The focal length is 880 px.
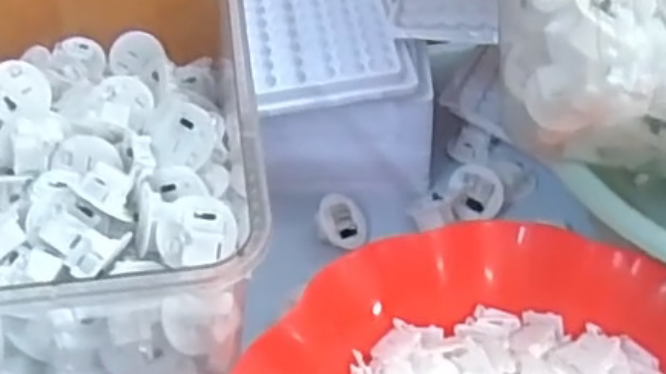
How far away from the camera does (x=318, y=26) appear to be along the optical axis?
0.483m

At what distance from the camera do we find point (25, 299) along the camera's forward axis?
296 mm

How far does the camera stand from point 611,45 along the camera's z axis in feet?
1.078

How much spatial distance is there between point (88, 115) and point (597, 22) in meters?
0.237

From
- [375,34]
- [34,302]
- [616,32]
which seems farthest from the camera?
[375,34]

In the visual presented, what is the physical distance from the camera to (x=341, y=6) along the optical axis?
494 millimetres

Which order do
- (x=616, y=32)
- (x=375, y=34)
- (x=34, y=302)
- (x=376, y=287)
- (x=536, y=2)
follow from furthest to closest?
(x=375, y=34)
(x=376, y=287)
(x=536, y=2)
(x=616, y=32)
(x=34, y=302)

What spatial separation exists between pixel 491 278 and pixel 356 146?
5.28 inches

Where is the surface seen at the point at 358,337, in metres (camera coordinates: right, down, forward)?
(0.012, 0.069, 0.405)

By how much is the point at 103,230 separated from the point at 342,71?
6.03 inches

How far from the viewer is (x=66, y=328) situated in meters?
0.352

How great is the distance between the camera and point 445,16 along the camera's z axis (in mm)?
480

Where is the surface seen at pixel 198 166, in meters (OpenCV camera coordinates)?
(-0.060, -0.009, 0.393)

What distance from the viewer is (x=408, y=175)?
504 mm

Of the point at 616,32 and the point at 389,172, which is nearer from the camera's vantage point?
the point at 616,32

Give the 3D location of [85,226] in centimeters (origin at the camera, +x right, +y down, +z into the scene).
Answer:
(-10.2, 1.6, 36.8)

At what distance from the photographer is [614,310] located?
40.0 centimetres

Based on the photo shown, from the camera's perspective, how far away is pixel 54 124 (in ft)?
1.334

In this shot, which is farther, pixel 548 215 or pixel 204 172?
pixel 548 215

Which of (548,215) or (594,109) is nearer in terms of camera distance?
(594,109)

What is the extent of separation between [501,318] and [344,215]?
117 mm

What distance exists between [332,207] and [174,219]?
5.63 inches

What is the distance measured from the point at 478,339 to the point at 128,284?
0.173m
